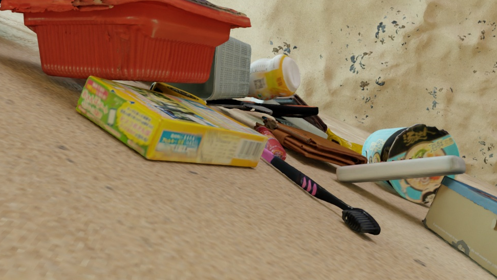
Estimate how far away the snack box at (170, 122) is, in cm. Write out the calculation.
Endpoints: (76, 105), (261, 153)
Physical span ≈ 15.5 cm
Span in the image = sqrt((261 - 76)^2 + (153 - 105)^2) = 191 px
Focal length ≈ 470 px
Depth = focal length * physical span / span in the image = 470 * 15.5 / 191 = 38.1 cm
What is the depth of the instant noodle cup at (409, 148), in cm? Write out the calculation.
Endpoints: (367, 137), (442, 180)
Physical span ≈ 12.8 cm
Span in the image = sqrt((442 - 367)^2 + (180 - 137)^2) = 86 px
Depth = focal length * physical span / span in the image = 470 * 12.8 / 86 = 70.0 cm
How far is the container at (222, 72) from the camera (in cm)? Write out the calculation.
Endpoints: (184, 91), (247, 43)
Physical span ≈ 10.7 cm
Span in the image = sqrt((247 - 184)^2 + (91 - 43)^2) = 79 px
Depth = focal length * physical span / span in the image = 470 * 10.7 / 79 = 63.7 cm
